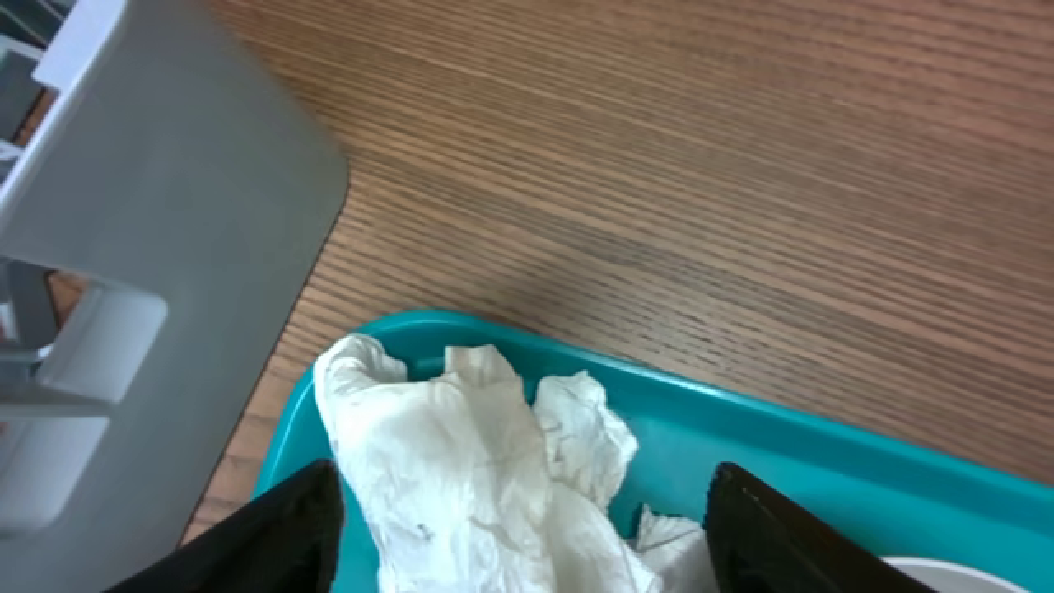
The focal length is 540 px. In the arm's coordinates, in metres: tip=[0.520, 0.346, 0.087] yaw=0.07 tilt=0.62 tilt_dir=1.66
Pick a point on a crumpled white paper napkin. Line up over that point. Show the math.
Crumpled white paper napkin: pixel (478, 462)
Spot straight below the gripper: (524, 461)
Gap right in the picture: about -0.011 m
Gap up in the picture: about 0.000 m
Picture right, in the arm's axes = (cos(yaw), sin(yaw)) = (cos(0.07), sin(0.07)) = (0.998, 0.070)
Picture up, in the arm's axes = (-sin(yaw), cos(yaw)) = (-0.070, 0.998)
Move = gap right * picture right + gap up * picture up = -0.011 * (0.998, 0.070) + 0.000 * (-0.070, 0.998) = (-0.011, -0.001) m
Goal = tip + move = (0.520, 0.346) + (-0.011, -0.001) = (0.509, 0.345) m
Length of the move = sqrt((-0.011)^2 + (-0.001)^2) = 0.011 m
Already lined up (within 0.02 m)? 0.011 < 0.02, so yes
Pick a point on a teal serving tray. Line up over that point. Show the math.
Teal serving tray: pixel (791, 432)
Spot straight below the gripper: (524, 461)
Gap right in the picture: about 0.084 m
Gap up in the picture: about 0.006 m
Picture right, in the arm's axes = (cos(yaw), sin(yaw)) = (cos(0.07), sin(0.07)) = (0.998, 0.070)
Picture up, in the arm's axes = (-sin(yaw), cos(yaw)) = (-0.070, 0.998)
Move = gap right * picture right + gap up * picture up = 0.084 * (0.998, 0.070) + 0.006 * (-0.070, 0.998) = (0.083, 0.012) m
Goal = tip + move = (0.520, 0.346) + (0.083, 0.012) = (0.603, 0.358) m
Length of the move = sqrt(0.083^2 + 0.012^2) = 0.084 m
Already lined up (within 0.02 m)? 0.084 >= 0.02, so no
